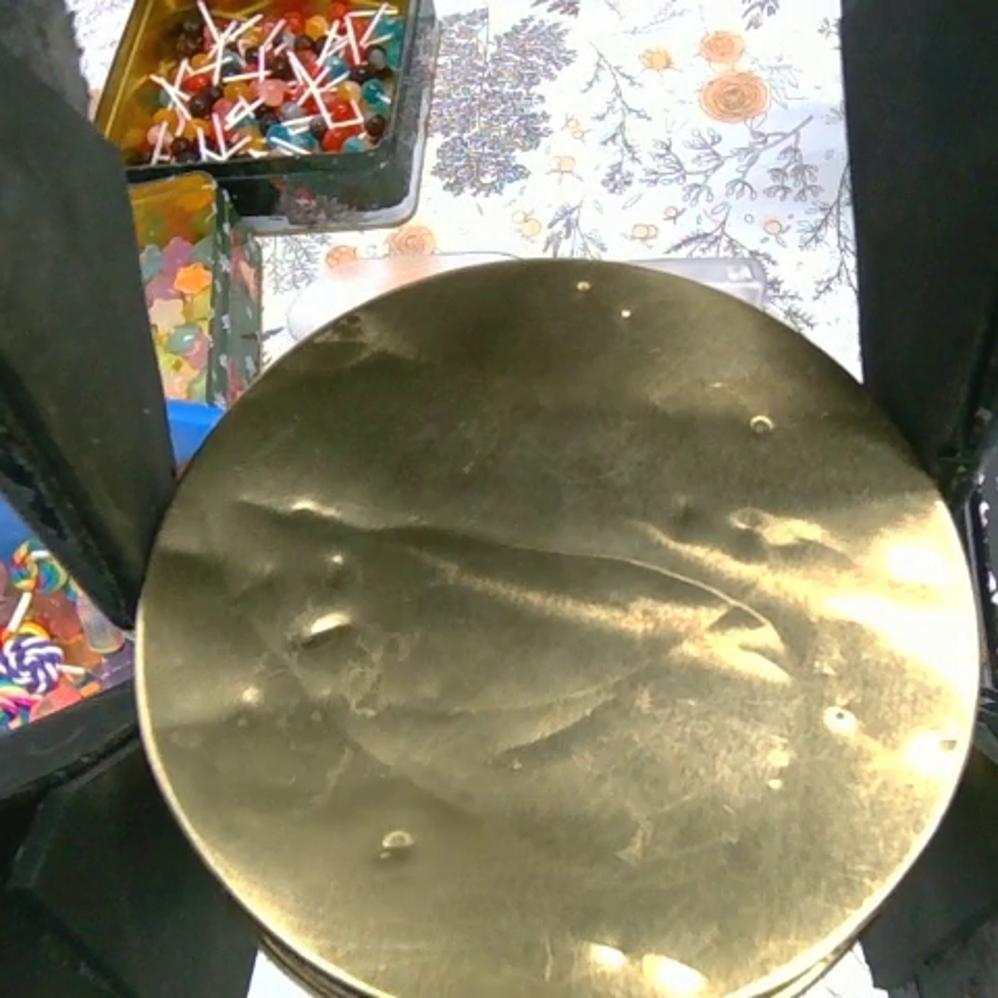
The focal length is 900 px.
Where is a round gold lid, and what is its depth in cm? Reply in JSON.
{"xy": [556, 649], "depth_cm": 8.3}
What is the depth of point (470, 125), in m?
0.527
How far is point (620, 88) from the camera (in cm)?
52.5
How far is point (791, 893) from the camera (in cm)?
7.4
